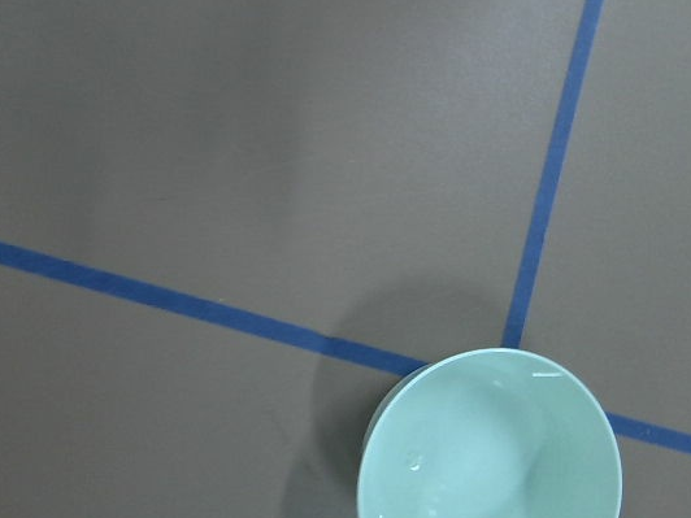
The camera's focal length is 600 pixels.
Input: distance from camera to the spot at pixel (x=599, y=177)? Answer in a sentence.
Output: The depth of the spot at pixel (x=599, y=177) is 0.326 m.
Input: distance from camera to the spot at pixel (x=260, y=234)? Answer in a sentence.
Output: The depth of the spot at pixel (x=260, y=234) is 0.292 m.
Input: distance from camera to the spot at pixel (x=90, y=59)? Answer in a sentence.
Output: The depth of the spot at pixel (x=90, y=59) is 0.280 m.
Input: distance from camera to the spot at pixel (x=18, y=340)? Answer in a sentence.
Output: The depth of the spot at pixel (x=18, y=340) is 0.271 m.
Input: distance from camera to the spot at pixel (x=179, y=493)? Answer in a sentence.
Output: The depth of the spot at pixel (x=179, y=493) is 0.282 m.
